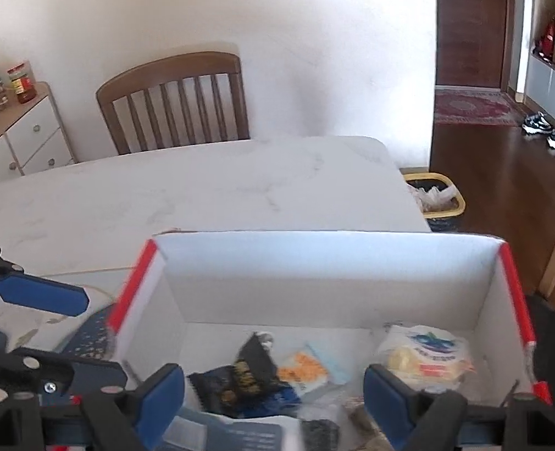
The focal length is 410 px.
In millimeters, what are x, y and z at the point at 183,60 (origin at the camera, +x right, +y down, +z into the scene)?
(-277, -501, 1138)

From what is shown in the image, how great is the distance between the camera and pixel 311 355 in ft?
1.052

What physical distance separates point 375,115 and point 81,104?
1.008 meters

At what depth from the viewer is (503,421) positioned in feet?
0.249

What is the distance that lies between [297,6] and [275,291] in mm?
1041

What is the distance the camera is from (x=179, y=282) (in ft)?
1.127

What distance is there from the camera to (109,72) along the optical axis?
48.06 inches

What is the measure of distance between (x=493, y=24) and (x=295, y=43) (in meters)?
2.196

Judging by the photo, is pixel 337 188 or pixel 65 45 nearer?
pixel 337 188

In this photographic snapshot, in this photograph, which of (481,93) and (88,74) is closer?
(88,74)

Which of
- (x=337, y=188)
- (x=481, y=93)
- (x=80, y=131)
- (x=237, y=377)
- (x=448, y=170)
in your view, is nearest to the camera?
(x=237, y=377)

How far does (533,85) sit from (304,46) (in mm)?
2142

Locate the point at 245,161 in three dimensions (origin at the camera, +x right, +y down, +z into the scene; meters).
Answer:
(-0.048, -0.098, 0.618)

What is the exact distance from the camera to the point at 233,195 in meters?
0.549

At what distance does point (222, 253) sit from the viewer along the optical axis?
0.321 metres

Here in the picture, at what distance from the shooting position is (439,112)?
2.448m

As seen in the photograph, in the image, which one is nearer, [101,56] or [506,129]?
[101,56]

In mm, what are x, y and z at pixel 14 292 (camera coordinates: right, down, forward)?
(-147, 33, 191)

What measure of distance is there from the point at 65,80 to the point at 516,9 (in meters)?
2.836

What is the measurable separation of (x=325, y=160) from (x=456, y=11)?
262.3cm

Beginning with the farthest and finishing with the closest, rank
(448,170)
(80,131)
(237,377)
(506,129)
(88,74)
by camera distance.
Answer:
(506,129), (448,170), (80,131), (88,74), (237,377)

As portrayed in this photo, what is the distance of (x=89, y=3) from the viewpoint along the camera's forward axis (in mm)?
1061

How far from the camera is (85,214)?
571 millimetres
